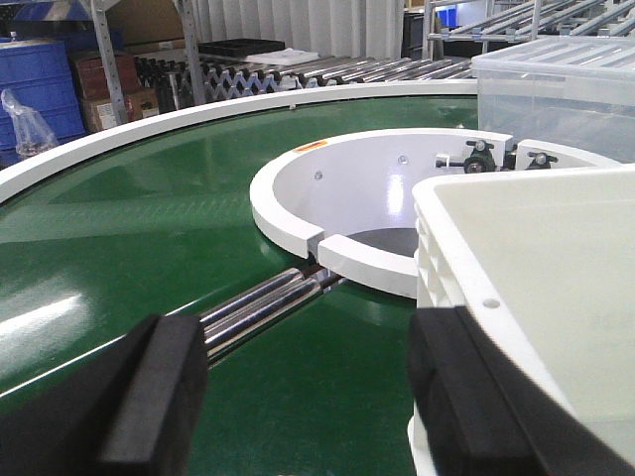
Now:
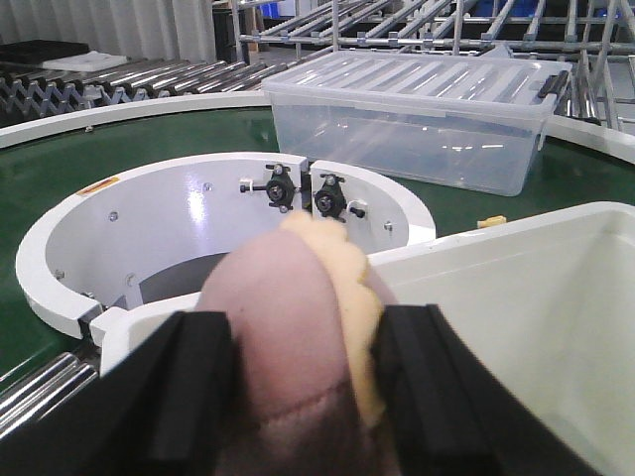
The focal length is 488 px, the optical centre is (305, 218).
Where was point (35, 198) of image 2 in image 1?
[252, 156]
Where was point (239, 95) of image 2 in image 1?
[431, 83]
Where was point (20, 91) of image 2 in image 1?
[227, 80]
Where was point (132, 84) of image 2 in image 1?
[323, 76]
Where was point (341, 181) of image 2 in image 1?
[553, 161]
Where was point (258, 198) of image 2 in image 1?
[453, 175]
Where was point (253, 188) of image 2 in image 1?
[450, 164]
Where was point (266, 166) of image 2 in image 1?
[467, 142]
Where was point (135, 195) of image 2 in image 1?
[338, 159]
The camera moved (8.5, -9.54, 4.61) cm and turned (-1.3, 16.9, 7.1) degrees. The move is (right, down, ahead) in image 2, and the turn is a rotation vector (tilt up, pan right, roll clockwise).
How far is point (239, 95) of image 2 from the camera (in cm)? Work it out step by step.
Same point in image 1: (431, 83)
Lens distortion: small
Corrected for the turn = (431, 83) rotated by (1.3, -16.9, -7.1) degrees = (267, 69)
Parallax in x = 267 - 239 = 28 px
Pixels from centre = 267 - 305 = -38 px
Depth = (focal length × move right - pixels from centre × move ahead) / parallax = (488 × 8.5 - (-38) × 4.61) / 28 = (4148 - (-175.18)) / 28 = 4323.18 / 28 = 154.4 cm
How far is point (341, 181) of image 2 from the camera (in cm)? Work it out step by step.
Same point in image 1: (553, 161)
Lens distortion: small
Corrected for the turn = (553, 161) rotated by (1.3, -16.9, -7.1) degrees = (384, 136)
Parallax in y = 136 - 181 = -45 px
Pixels from centre = 136 - 218 = -82 px
Depth = (focal length × move down - pixels from centre × move ahead) / parallax = (488 × (-9.54) - (-82) × 4.61) / (-45) = (-4655.52 - (-378.02)) / (-45) = -4277.5 / (-45) = 95.1 cm
